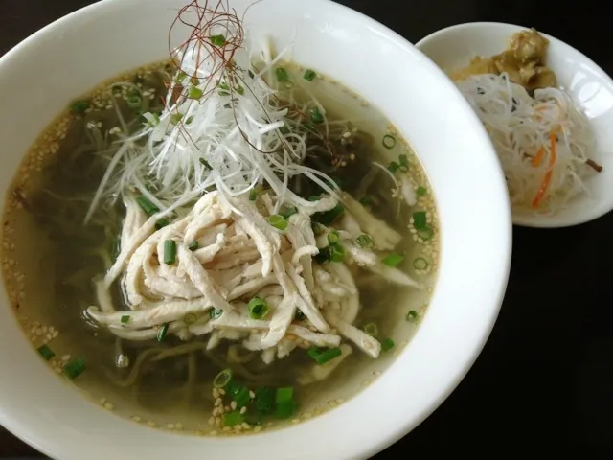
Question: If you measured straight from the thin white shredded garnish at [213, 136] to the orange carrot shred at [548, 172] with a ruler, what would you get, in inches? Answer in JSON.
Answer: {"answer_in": 6.1}

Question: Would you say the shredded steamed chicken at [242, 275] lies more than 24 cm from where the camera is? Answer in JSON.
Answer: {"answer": true}

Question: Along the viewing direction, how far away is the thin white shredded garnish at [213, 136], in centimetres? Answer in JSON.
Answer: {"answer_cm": 35.9}

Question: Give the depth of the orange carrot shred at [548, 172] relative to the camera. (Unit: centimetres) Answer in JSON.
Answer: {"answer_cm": 40.1}

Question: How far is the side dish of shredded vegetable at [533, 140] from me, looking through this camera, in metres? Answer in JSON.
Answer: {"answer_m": 0.411}

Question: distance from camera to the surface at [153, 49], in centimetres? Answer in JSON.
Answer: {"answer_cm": 38.3}

